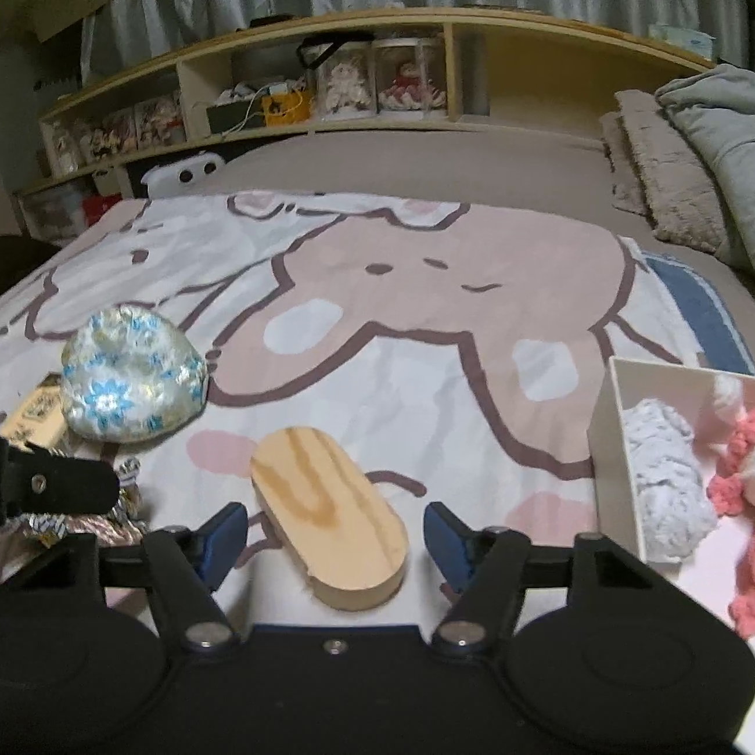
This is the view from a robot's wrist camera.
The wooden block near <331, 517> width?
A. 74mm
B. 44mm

B

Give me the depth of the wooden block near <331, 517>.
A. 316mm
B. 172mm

B

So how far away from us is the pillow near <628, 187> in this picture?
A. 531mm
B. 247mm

A

